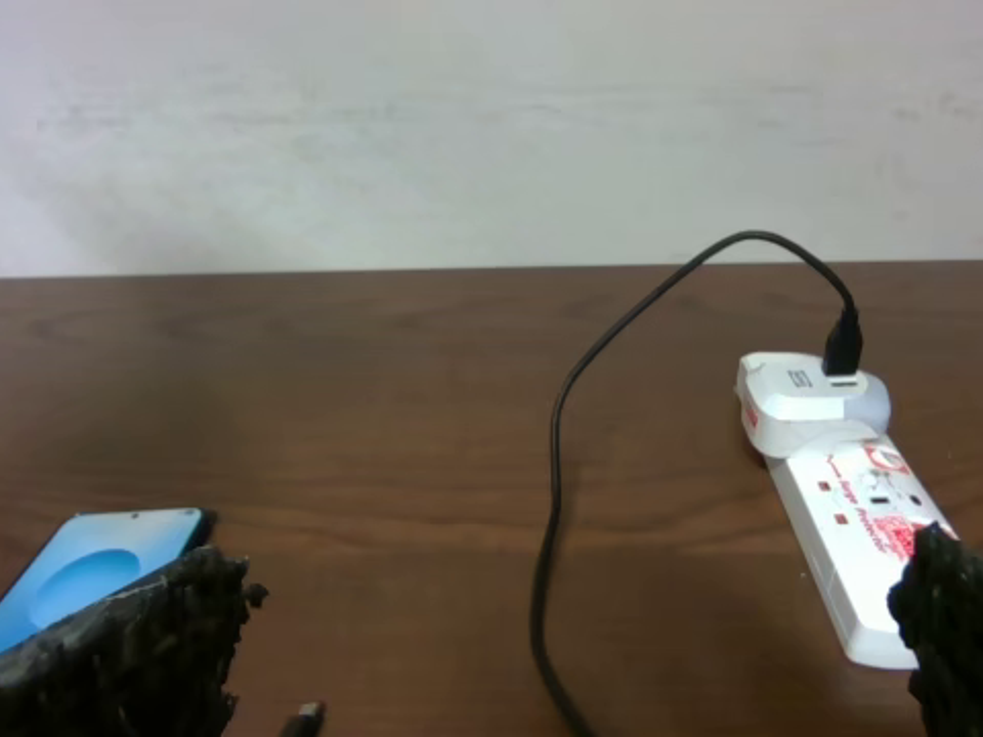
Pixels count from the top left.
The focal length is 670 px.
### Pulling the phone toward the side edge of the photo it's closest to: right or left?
left

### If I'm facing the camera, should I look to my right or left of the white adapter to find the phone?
right

